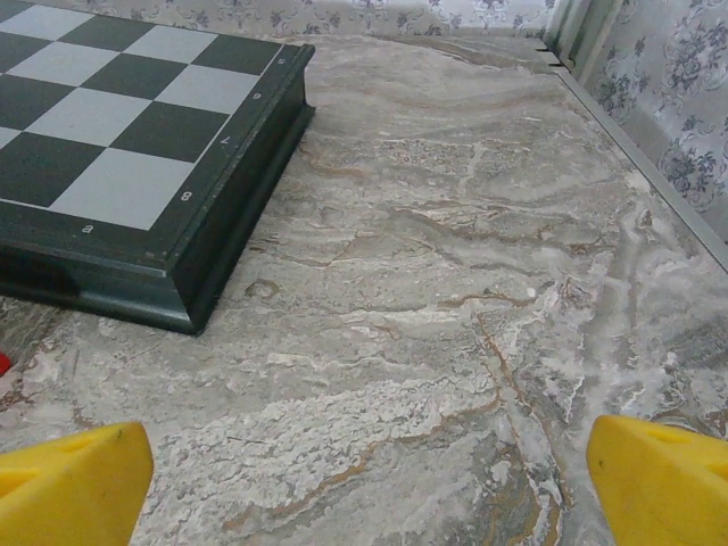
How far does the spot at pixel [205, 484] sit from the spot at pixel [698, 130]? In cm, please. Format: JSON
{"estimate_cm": 39.4}
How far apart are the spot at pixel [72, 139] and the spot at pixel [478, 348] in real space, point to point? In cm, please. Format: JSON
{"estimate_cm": 19.7}
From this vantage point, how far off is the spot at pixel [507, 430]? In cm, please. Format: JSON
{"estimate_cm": 16.5}
